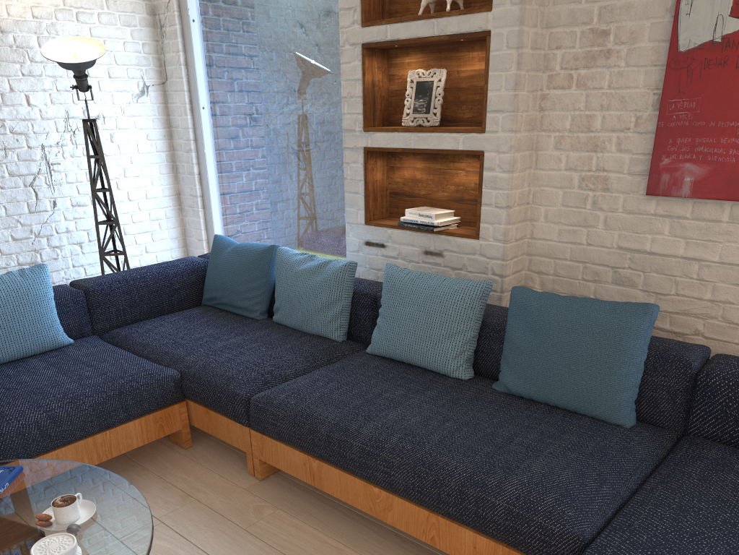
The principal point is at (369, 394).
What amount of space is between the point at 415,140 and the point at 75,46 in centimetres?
207

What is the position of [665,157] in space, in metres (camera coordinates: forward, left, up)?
(2.34, -1.10, 0.88)

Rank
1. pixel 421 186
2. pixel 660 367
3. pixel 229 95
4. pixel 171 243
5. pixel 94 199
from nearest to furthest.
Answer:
1. pixel 660 367
2. pixel 421 186
3. pixel 94 199
4. pixel 229 95
5. pixel 171 243

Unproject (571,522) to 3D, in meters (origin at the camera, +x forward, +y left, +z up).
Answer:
(1.73, -0.56, -0.35)

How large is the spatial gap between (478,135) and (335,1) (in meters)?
1.27

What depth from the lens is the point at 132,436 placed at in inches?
106

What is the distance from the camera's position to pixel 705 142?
2.24m

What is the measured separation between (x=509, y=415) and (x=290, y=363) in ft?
3.39

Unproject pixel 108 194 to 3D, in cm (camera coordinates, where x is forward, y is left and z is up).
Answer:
(414, 172, 132)

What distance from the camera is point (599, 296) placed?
271 centimetres

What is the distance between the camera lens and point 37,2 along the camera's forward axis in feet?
11.7

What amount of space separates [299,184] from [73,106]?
1.46 metres

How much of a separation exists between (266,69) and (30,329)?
204 cm

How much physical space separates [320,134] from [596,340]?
220 cm

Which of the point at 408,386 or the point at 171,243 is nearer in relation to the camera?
the point at 408,386

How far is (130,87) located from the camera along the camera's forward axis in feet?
13.3

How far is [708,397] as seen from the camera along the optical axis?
2103 mm

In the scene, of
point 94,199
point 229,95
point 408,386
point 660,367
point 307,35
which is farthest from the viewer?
point 229,95

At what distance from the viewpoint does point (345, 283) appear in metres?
2.97

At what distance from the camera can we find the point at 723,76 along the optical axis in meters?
2.14

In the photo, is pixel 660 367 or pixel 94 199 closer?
pixel 660 367

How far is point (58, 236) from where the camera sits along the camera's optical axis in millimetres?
3976

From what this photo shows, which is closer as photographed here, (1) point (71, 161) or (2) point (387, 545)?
(2) point (387, 545)
